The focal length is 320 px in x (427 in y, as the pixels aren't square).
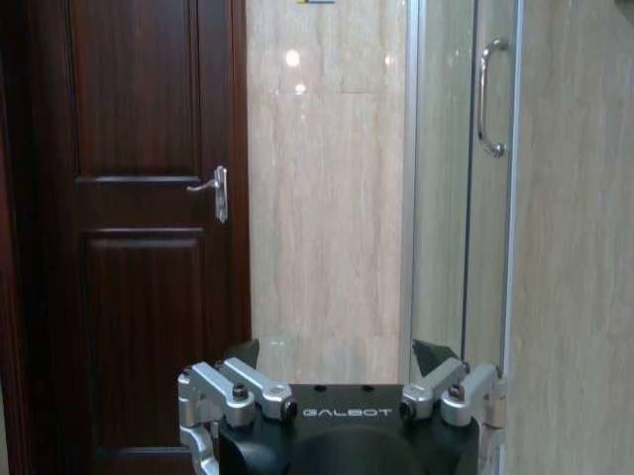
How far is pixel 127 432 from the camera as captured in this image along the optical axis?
1.213 meters

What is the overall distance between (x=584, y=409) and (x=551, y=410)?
0.125m

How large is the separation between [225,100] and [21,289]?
832mm

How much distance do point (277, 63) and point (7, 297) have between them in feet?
3.456

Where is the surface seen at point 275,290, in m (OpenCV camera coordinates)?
(-0.153, 0.125, 1.082)

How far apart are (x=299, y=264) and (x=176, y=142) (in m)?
0.550

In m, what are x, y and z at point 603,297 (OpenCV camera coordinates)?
(1.014, 0.153, 1.138)

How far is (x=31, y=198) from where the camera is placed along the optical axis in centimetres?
108.2

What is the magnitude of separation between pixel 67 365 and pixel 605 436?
200.1 cm

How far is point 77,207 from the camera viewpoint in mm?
1134

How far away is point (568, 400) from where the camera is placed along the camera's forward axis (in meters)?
1.158

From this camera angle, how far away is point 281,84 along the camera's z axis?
1038 mm

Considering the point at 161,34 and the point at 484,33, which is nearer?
the point at 484,33

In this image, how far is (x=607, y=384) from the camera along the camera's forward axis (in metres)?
1.158

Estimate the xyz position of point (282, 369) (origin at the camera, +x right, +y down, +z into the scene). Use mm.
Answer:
(-132, 333, 1099)

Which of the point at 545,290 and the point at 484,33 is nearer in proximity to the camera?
the point at 484,33

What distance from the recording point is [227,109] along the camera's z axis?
1036 millimetres

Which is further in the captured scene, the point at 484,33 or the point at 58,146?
the point at 58,146

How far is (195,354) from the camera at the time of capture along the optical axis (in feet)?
3.910

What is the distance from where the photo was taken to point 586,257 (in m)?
1.126

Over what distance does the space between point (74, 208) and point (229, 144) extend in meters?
0.612
